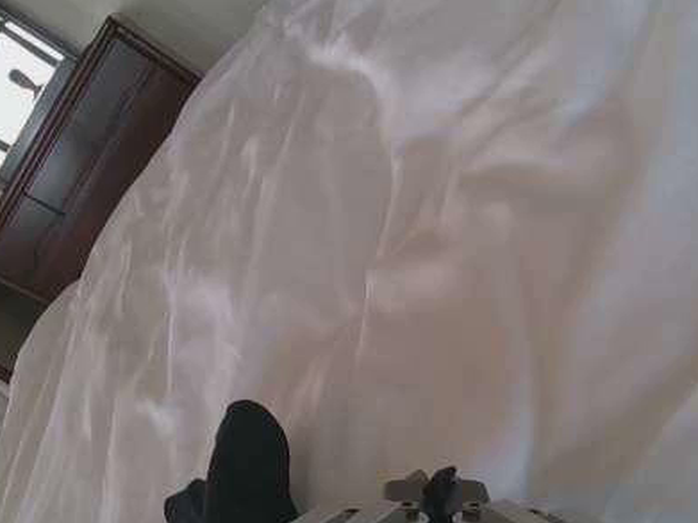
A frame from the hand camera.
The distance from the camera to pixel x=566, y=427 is 20.1cm.
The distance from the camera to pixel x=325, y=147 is 51.6cm.
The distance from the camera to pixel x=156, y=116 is 280.9cm.
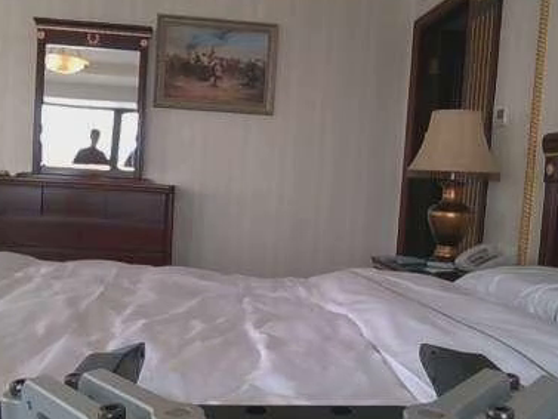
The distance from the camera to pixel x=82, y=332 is 107.2cm.
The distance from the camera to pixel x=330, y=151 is 395.2cm.
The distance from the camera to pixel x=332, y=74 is 392.9cm.
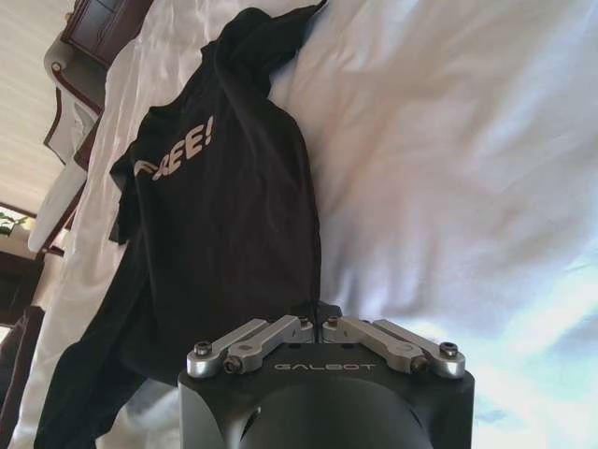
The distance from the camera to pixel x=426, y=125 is 25.0cm.
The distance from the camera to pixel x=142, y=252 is 47.6cm.
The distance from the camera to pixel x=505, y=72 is 22.4cm.
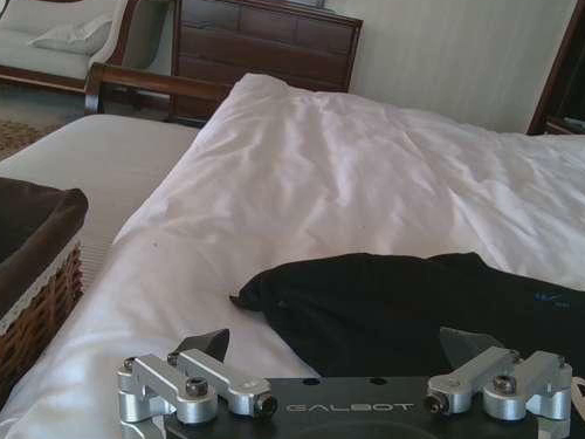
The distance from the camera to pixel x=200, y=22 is 282.1cm.
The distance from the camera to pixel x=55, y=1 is 306.7cm.
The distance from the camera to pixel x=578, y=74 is 325.9cm.
